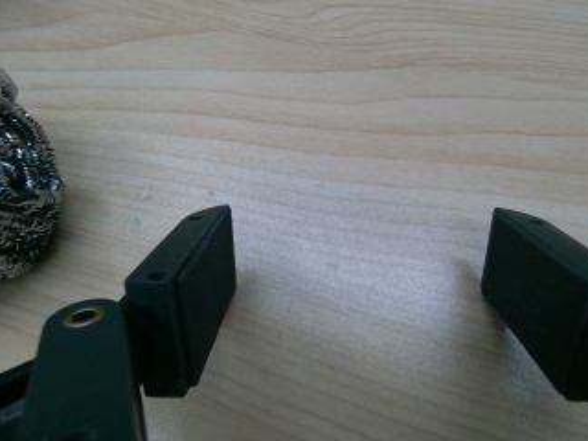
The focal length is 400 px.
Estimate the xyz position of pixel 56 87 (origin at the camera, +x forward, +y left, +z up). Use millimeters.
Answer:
(152, 86, 49)

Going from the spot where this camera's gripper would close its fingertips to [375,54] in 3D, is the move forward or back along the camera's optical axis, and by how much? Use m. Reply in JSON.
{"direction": "forward", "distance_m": 0.038}

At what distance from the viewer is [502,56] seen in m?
0.14

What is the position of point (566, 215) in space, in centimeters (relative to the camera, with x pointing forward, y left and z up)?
(11.1, -8.0, 0.1)

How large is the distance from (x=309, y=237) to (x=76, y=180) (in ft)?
0.25

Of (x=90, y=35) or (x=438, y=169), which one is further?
(x=90, y=35)

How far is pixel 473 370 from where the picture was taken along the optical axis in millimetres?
92

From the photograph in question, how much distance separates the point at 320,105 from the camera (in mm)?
138

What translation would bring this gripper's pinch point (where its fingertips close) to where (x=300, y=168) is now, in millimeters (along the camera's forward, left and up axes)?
(15, 16, 23)

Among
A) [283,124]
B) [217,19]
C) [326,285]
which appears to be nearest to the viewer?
[326,285]

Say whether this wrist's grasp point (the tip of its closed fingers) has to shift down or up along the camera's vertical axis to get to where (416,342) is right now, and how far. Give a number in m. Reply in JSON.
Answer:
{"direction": "down", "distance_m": 0.024}

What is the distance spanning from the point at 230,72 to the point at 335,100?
1.61 inches

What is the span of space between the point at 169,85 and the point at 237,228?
6.6cm

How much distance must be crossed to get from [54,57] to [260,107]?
86 mm

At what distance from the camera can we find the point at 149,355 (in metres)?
0.07

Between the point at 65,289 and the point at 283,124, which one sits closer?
the point at 65,289

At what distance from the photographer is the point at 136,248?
11.6 centimetres

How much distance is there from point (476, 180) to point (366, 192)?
3.4 cm

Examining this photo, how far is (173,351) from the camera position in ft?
0.21

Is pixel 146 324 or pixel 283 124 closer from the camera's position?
pixel 146 324

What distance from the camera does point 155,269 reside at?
0.07 m

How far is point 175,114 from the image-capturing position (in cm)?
14.1

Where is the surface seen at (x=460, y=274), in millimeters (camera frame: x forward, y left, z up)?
(104, -45, -15)

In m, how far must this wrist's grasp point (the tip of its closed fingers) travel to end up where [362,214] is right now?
0.01

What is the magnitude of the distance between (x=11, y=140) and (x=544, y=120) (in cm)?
15.6

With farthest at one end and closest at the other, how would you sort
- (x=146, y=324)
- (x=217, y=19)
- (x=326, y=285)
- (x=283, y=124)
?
(x=217, y=19), (x=283, y=124), (x=326, y=285), (x=146, y=324)

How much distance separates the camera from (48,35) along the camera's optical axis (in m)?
0.17
